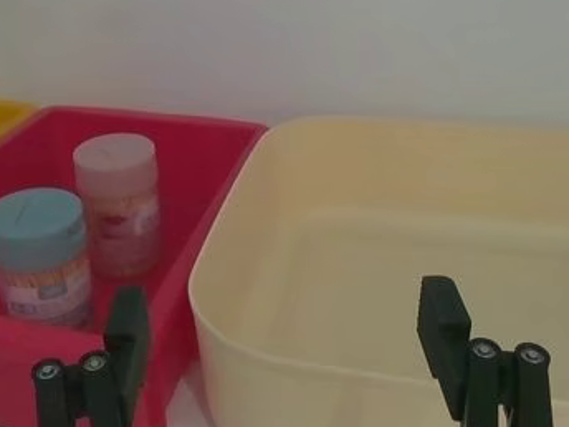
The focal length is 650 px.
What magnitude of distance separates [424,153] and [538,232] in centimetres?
9.6

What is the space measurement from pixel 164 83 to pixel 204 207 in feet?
0.42

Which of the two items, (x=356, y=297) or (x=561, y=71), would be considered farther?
(x=561, y=71)

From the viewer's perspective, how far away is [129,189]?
0.37 meters

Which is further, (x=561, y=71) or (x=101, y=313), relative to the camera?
(x=561, y=71)

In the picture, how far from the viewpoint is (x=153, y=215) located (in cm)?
39.3

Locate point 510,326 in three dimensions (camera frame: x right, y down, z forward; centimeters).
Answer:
(12.9, 6.4, 38.5)

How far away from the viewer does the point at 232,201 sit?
34.8 centimetres

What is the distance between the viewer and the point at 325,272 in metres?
0.42

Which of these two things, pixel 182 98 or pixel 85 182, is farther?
pixel 182 98

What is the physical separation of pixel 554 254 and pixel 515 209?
0.128ft

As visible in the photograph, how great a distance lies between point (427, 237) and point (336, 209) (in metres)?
0.07

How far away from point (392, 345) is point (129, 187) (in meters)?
0.17

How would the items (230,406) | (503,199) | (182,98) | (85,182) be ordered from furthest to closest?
(182,98), (503,199), (85,182), (230,406)

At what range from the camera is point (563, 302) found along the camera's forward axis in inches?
15.86

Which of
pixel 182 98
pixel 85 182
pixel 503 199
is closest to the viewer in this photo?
pixel 85 182

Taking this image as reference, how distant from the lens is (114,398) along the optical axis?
0.14m

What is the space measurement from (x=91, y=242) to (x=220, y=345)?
16.9 cm

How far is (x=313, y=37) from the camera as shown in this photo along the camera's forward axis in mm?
487

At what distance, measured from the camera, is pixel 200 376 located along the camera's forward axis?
1.116ft

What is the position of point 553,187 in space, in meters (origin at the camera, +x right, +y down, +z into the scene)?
(0.181, -0.018, 0.445)

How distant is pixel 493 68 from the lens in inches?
18.68

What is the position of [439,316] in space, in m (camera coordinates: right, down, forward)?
(0.037, 0.025, 0.161)
